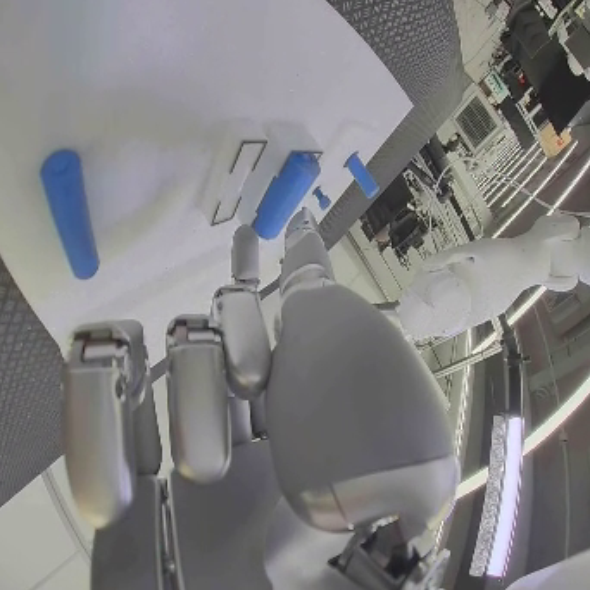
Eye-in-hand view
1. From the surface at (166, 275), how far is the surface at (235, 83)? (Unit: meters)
~0.127 m
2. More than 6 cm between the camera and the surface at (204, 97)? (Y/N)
Y
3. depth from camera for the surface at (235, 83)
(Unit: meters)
~0.088 m
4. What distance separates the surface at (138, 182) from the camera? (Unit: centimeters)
~8.9 cm
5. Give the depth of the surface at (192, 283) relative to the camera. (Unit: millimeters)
~213 mm
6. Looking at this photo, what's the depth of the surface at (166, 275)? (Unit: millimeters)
~167 mm
